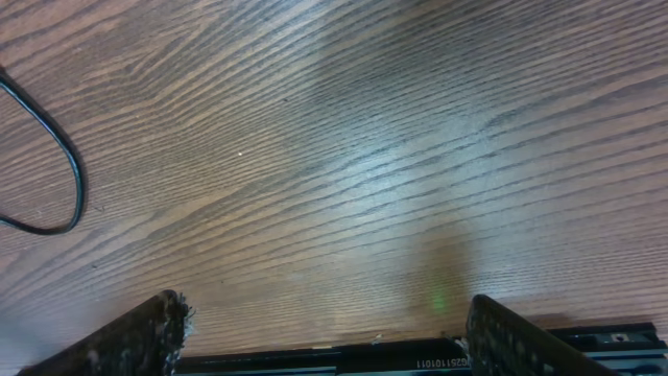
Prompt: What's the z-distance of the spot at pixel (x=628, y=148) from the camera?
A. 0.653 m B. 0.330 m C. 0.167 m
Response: C. 0.167 m

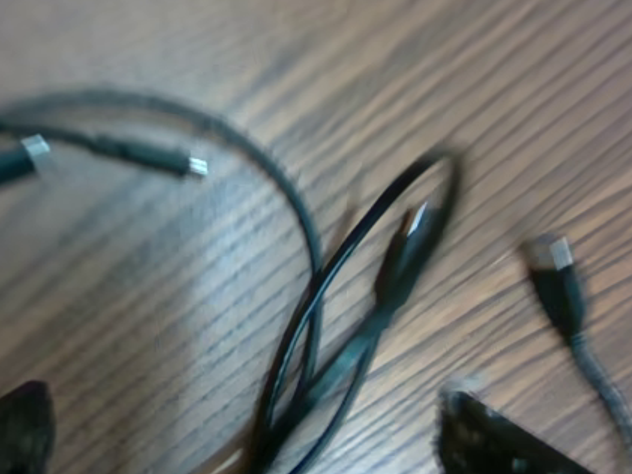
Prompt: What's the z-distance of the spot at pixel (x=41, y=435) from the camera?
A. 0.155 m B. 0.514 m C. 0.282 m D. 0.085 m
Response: D. 0.085 m

